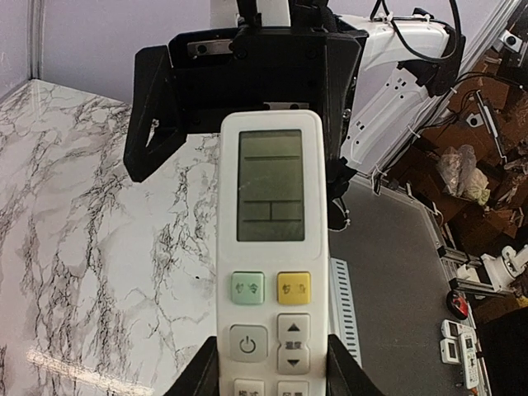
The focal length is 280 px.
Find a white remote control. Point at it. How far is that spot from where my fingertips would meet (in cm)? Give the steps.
Where the fingertips would meet: pixel (272, 348), depth ≈ 9.3 cm
White remote control: pixel (272, 228), depth ≈ 8.5 cm
Ahead = object depth - fingertip depth = 8.5 - 9.3 = -0.8 cm
Right of the fingertips ≈ 0.0 cm
Down from the fingertips ≈ -4.5 cm
Distance = √(ahead² + right² + down²) = √((-0.8)² + 0.0² + (-4.5)²) = 4.6 cm
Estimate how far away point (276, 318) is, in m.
0.080
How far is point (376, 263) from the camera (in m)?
0.564
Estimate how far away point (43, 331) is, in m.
0.237
